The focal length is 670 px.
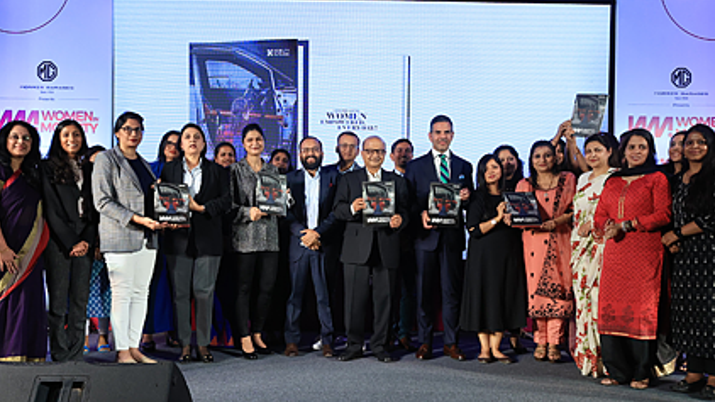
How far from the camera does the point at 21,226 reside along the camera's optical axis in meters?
3.81

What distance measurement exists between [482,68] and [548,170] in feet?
6.55

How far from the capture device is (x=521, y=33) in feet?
20.3

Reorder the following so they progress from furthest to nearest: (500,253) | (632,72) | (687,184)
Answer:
1. (632,72)
2. (500,253)
3. (687,184)

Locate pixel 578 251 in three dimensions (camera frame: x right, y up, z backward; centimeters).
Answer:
(137, -31, -410)

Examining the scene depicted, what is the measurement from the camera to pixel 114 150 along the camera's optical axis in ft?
13.7

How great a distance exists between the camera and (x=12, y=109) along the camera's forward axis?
6.22m

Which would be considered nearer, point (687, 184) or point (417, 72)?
point (687, 184)

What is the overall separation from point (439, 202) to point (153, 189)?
180 cm

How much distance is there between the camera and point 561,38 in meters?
6.16

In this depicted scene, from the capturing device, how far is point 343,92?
6167mm

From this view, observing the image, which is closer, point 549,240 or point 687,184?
point 687,184

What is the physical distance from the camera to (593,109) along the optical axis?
444cm

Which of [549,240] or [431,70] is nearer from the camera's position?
[549,240]

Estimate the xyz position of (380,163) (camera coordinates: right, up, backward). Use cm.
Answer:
(16, 25, -453)

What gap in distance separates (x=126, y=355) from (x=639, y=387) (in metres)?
2.97

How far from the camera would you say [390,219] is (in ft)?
14.3

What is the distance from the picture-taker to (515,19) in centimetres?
620

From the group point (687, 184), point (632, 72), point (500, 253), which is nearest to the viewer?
point (687, 184)

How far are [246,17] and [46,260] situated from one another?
3160mm

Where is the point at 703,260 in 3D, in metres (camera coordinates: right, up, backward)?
(1.82, -0.31, -3.46)

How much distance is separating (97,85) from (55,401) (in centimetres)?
418

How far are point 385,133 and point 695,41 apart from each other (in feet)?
9.89
